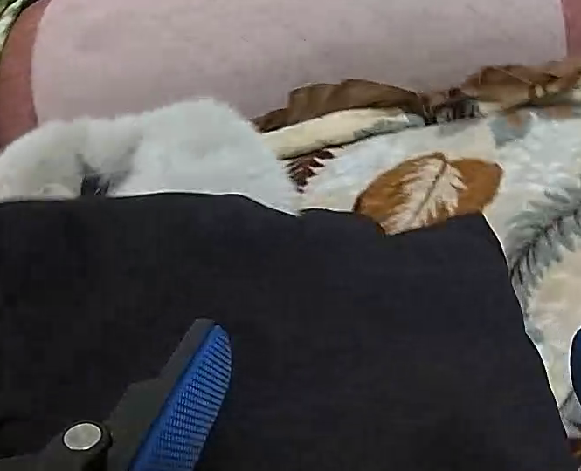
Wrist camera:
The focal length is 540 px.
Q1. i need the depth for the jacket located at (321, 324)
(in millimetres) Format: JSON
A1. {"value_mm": 199}

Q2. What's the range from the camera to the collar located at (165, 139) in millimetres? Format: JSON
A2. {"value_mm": 368}

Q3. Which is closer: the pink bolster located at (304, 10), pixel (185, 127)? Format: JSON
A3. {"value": "pixel (185, 127)"}

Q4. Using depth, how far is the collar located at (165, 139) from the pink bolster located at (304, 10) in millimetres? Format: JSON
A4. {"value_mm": 263}

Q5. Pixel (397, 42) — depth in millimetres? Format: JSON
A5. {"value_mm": 532}

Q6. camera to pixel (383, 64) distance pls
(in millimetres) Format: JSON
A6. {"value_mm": 537}

